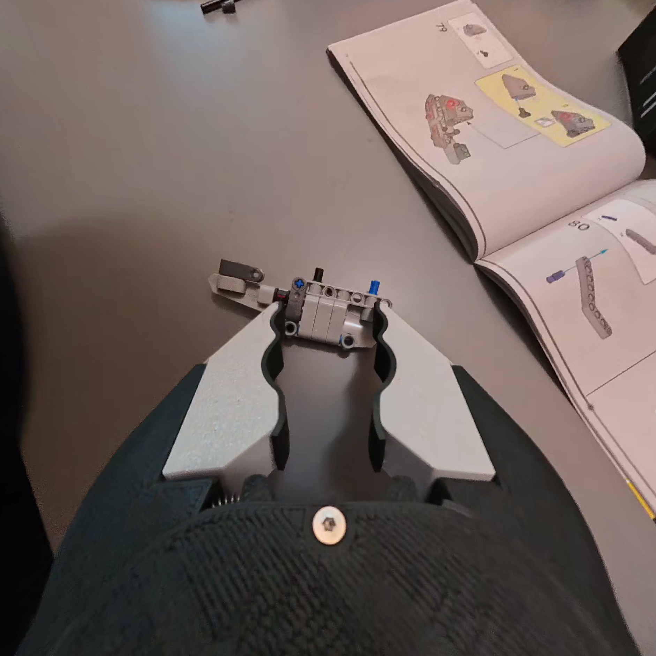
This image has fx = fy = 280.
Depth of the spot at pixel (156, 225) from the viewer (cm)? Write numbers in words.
eighteen centimetres
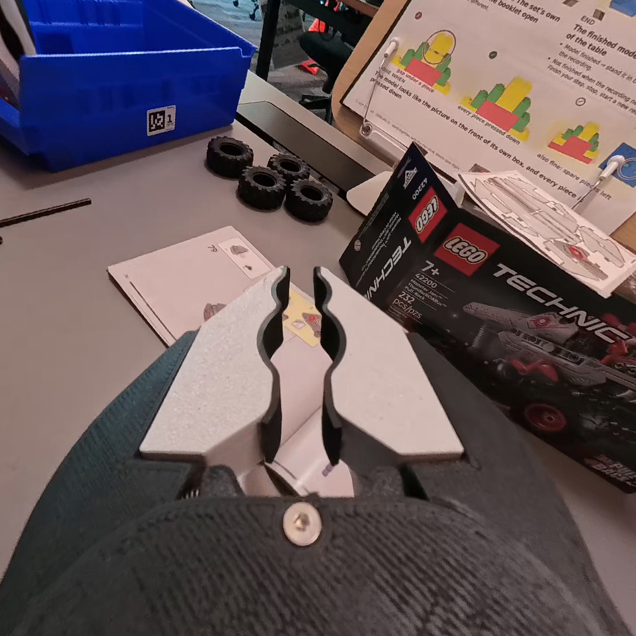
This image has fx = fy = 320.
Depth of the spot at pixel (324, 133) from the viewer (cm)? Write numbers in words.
fifty-five centimetres
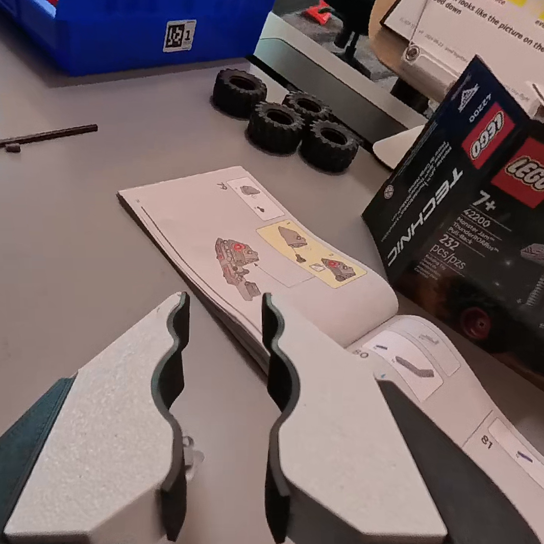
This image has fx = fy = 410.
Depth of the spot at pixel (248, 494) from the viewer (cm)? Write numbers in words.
nineteen centimetres
